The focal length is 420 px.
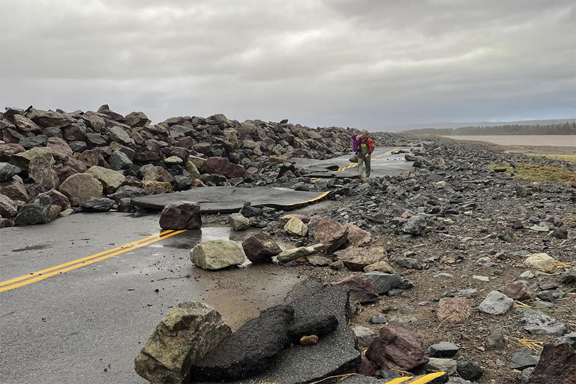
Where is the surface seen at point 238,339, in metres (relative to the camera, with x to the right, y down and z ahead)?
(-0.40, 1.18, 3.32)

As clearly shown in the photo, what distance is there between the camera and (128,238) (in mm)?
7793

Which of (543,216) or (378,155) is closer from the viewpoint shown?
(543,216)

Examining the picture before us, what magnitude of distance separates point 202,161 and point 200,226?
823 cm

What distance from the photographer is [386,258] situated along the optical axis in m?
5.97

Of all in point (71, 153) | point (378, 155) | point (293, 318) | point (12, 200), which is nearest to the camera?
point (293, 318)

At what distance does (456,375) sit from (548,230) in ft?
15.5

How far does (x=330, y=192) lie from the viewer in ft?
39.3

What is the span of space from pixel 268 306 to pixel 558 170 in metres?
14.7

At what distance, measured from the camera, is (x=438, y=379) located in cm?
279

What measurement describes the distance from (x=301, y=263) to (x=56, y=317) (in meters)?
3.18

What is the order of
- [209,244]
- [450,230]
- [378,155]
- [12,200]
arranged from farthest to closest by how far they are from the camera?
[378,155], [12,200], [450,230], [209,244]

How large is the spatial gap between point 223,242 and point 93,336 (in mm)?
2516

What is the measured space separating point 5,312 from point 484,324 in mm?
4796

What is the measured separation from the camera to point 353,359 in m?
3.06

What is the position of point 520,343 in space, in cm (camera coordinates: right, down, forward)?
(186, 121, 333)

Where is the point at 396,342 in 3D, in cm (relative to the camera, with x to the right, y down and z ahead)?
(82, 114, 316)

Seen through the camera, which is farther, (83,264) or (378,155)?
(378,155)

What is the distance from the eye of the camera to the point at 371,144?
15375mm

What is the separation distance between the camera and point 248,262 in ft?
20.5

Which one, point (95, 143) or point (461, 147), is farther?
point (461, 147)

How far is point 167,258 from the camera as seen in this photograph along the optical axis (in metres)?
6.50

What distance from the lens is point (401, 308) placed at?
4.36 meters
